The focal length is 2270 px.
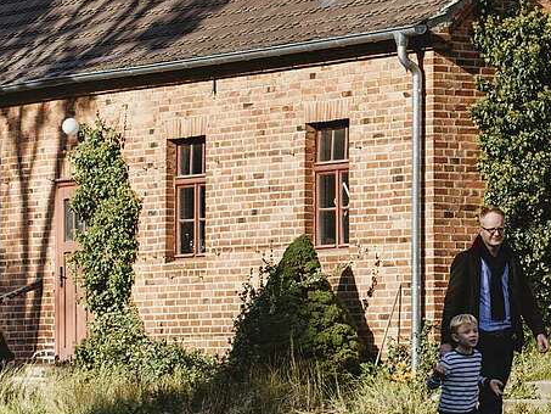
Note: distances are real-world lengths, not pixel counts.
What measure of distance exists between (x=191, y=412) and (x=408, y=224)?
3254mm

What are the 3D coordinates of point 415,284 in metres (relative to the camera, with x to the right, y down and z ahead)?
(1.37, 0.76, 22.41)

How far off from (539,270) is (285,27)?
4.03 m

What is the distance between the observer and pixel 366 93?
2320 centimetres

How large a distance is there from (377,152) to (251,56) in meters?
2.00

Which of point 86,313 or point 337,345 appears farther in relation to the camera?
point 86,313

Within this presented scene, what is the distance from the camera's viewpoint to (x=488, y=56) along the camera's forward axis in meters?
22.6

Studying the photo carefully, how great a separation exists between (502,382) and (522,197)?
366 inches

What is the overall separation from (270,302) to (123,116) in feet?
15.9

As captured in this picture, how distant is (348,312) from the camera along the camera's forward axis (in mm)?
23192

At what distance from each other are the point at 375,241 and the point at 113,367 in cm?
381

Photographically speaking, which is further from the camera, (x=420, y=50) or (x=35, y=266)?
(x=35, y=266)

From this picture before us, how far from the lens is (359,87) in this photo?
23302 millimetres

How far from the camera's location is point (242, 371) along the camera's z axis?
22101 millimetres

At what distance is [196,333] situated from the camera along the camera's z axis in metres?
25.3

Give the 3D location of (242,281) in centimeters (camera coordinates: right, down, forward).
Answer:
(-35, 81, 2467)

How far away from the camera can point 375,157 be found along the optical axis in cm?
2306

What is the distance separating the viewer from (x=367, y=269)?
2319cm

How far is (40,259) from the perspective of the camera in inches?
1102

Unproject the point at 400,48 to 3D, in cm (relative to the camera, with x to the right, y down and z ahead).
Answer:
(122, -155, 2219)

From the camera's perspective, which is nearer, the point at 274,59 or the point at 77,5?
the point at 274,59
